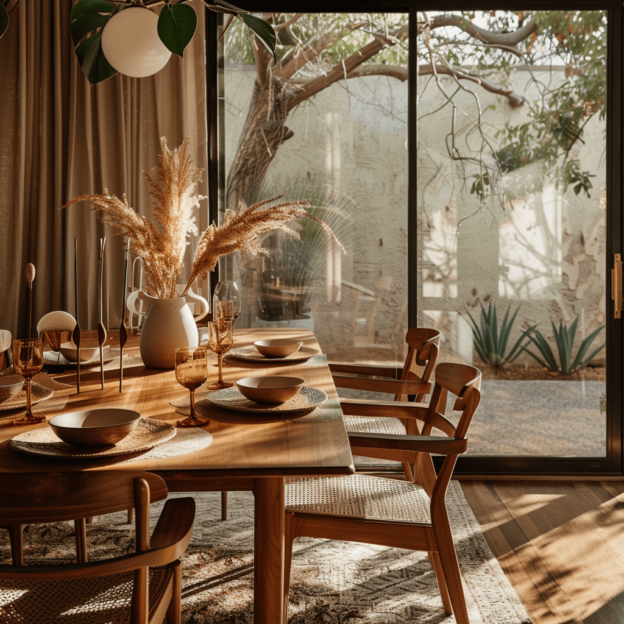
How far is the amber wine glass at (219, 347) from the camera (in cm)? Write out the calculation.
Edge pixels: (220, 317), (220, 389)
Real span ~ 20.6 cm
Span in pixels = 389 - 317 = 72 px
Focal length ~ 640 px
Depth = focal length * real span / span in pixels = 640 * 20.6 / 72 = 183.1 cm
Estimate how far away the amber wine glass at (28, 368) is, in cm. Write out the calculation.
Edge pixels: (28, 338), (29, 424)
Real span ~ 20.1 cm
Span in pixels = sqrt((29 - 28)**2 + (424 - 338)**2) = 86 px
Depth = focal length * real span / span in pixels = 640 * 20.1 / 86 = 149.6 cm
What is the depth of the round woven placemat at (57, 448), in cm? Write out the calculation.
Edge pixels: (12, 447), (176, 431)
Real span ~ 32.0 cm
Span in pixels = sqrt((176 - 12)**2 + (447 - 431)**2) = 165 px
Depth = focal length * real span / span in pixels = 640 * 32.0 / 165 = 124.1 cm
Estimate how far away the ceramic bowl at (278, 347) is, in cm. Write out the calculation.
Edge pixels: (253, 345), (302, 342)
Real span ~ 17.2 cm
Span in pixels = sqrt((302 - 253)**2 + (345 - 342)**2) = 49 px
Depth = focal length * real span / span in pixels = 640 * 17.2 / 49 = 224.7 cm
